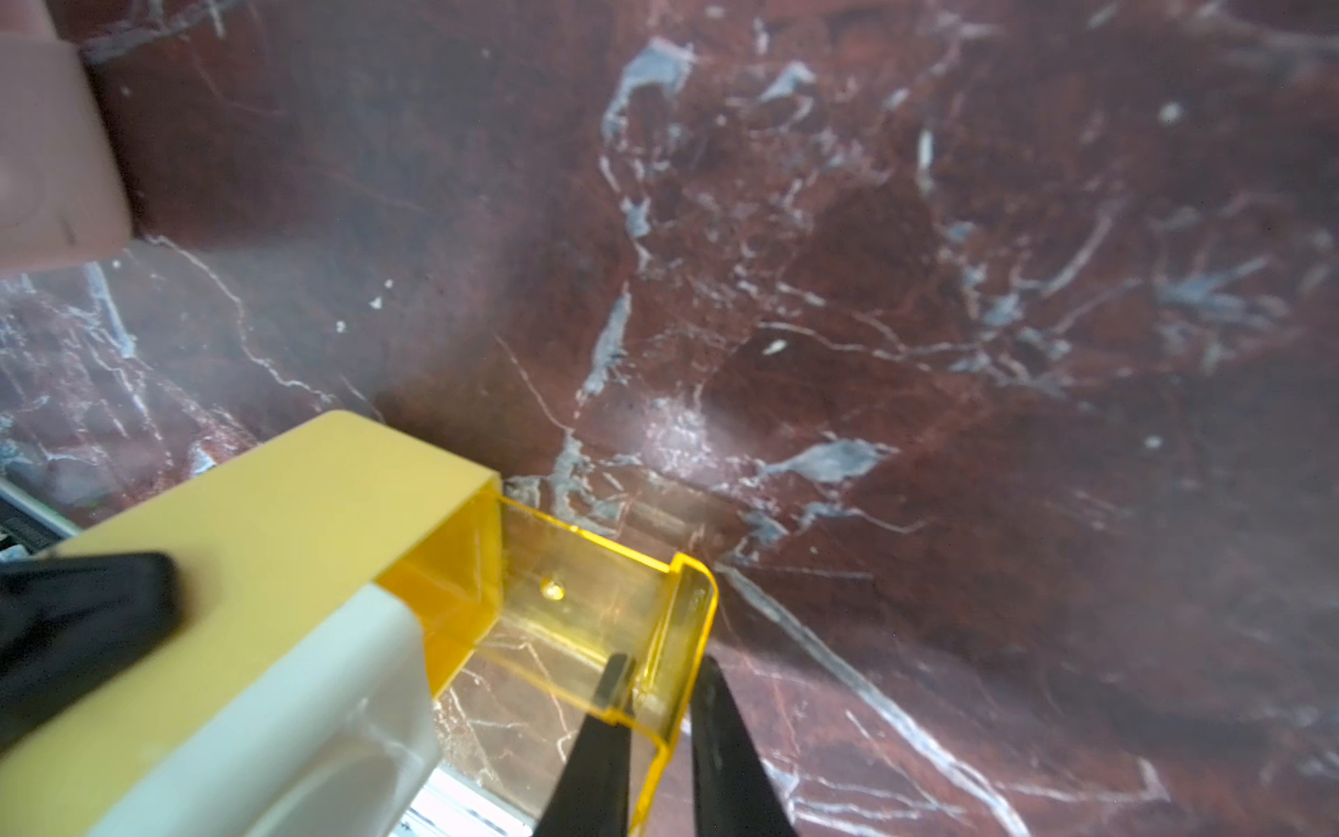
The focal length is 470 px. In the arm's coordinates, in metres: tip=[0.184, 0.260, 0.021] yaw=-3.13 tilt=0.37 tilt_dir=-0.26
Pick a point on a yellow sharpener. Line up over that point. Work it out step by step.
Yellow sharpener: pixel (406, 626)
Where the gripper would land: (677, 641)
Error right in the picture ≈ -0.035 m
Error up in the picture ≈ 0.023 m
Picture right, in the arm's axes = (cos(yaw), sin(yaw)) = (cos(-3.13), sin(-3.13)) = (-1.000, -0.012)
Picture up, in the arm's axes = (-sin(yaw), cos(yaw)) = (0.012, -1.000)
Move = error right · picture right + error up · picture up = -0.035 · (-1.000, -0.012) + 0.023 · (0.012, -1.000) = (0.035, -0.023) m
Target = tip + move = (0.184, 0.260) + (0.035, -0.023) = (0.219, 0.237) m
Length of the move = √(0.035² + (-0.023)²) = 0.042 m
Lined up before the move (within 0.02 m)? 0.042 ≥ 0.02, so no
